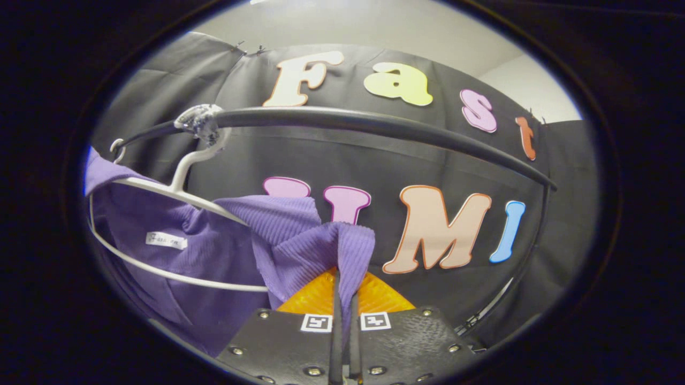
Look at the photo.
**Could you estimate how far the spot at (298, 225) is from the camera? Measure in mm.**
126mm

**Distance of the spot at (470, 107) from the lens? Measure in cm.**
44.7cm

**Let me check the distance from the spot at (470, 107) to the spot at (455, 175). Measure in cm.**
37.7cm

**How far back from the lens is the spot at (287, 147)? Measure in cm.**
47.6cm

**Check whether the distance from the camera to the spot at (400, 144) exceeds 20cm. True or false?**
true

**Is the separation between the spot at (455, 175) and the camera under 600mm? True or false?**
true

